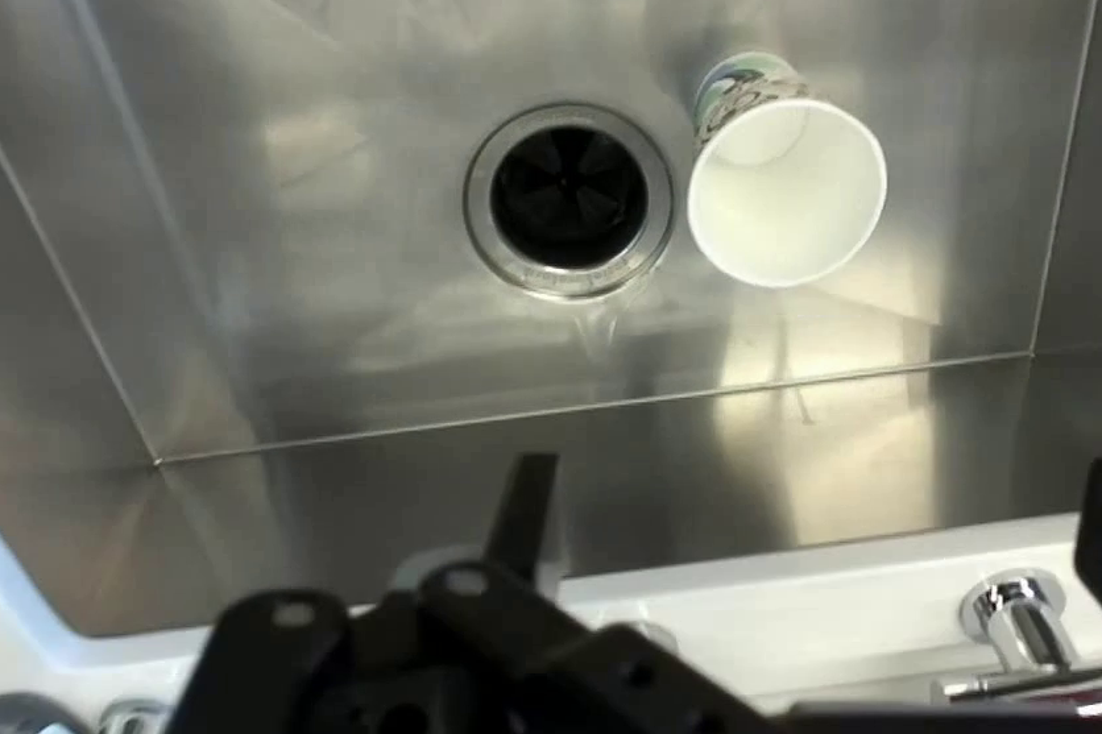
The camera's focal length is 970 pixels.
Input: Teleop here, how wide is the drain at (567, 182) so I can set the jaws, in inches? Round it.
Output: ~4 in
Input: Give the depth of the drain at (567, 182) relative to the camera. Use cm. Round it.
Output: ~56 cm
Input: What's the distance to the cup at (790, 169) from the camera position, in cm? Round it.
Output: ~42 cm
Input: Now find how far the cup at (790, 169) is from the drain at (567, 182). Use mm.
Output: ~178 mm
